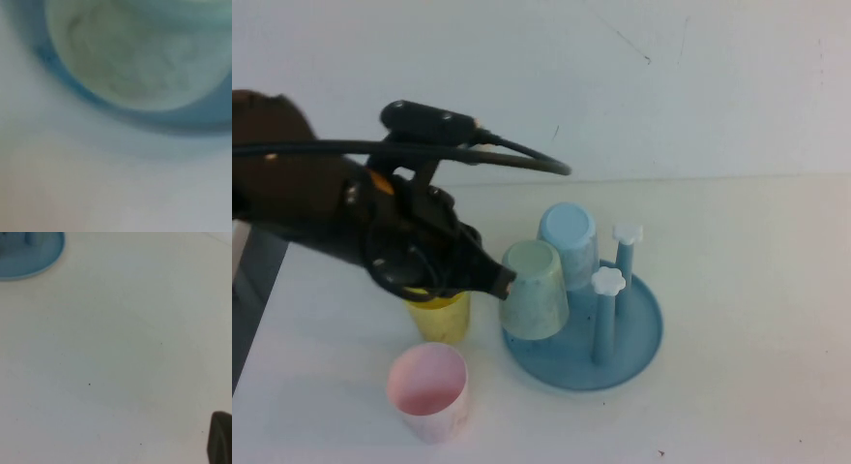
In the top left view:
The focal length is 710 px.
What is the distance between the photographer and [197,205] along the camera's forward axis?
0.33 m

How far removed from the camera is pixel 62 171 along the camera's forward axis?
326mm

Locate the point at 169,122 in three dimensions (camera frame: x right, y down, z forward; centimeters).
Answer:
(2.5, 0.3, 33.2)

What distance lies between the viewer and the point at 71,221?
0.32 m

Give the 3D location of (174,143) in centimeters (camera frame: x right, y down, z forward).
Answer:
(2.7, 1.3, 33.4)

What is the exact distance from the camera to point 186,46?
0.736 ft

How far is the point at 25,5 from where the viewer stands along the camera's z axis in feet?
1.08

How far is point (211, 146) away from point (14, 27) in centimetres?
10.7

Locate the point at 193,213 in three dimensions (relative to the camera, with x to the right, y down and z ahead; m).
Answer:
(0.036, 0.045, 0.331)

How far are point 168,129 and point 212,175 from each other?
3.0 centimetres

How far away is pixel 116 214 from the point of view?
32.6cm

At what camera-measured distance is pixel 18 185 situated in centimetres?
32.3

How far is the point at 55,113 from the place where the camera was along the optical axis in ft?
1.08

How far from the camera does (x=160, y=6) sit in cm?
20.4
